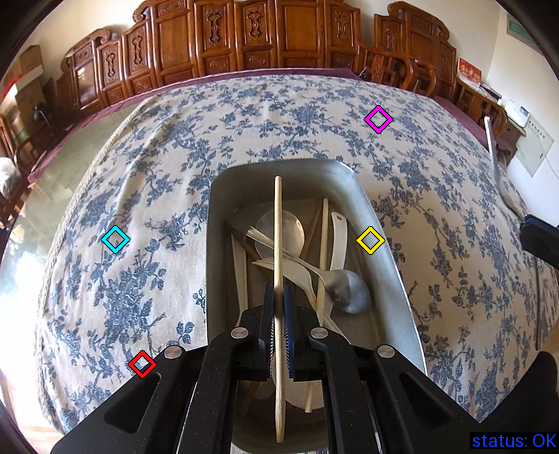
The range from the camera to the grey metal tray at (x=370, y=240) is 157 mm.
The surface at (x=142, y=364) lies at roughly 131 mm from the camera.
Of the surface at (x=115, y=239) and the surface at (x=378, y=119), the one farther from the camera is the surface at (x=378, y=119).
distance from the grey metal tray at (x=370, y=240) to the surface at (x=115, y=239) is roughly 264 mm
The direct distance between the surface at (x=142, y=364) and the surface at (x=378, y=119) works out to 505 mm.
